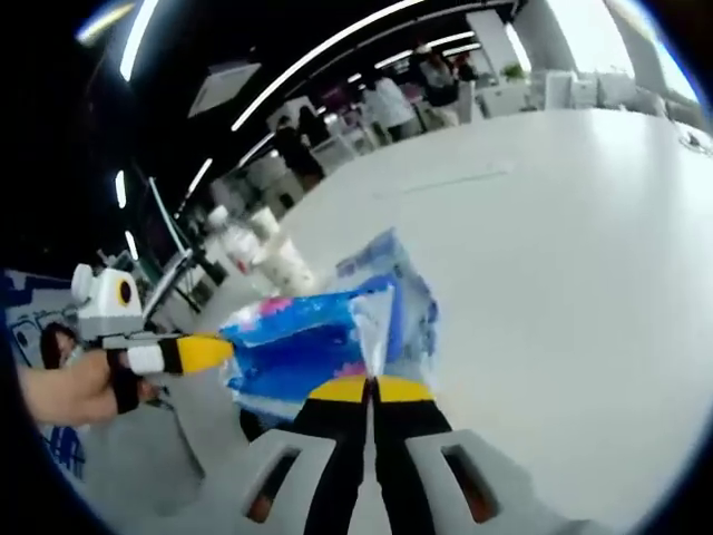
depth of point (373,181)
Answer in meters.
It's about 0.63m away.
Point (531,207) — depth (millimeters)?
It's roughly 243mm from the lens.
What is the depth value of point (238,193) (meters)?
It's roughly 4.17m from the lens.
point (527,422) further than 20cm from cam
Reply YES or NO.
NO
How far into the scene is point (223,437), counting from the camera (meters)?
It's 0.19m away.
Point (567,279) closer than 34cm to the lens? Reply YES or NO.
YES
